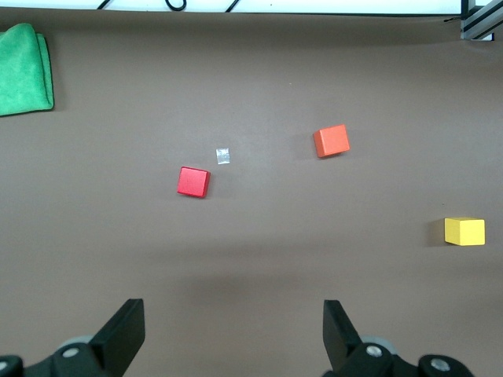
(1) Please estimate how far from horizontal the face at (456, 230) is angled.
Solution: 89°
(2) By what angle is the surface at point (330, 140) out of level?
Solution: 2°
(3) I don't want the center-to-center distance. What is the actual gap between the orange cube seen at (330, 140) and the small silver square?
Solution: 17 centimetres
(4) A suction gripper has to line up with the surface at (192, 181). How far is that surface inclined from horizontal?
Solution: 3°
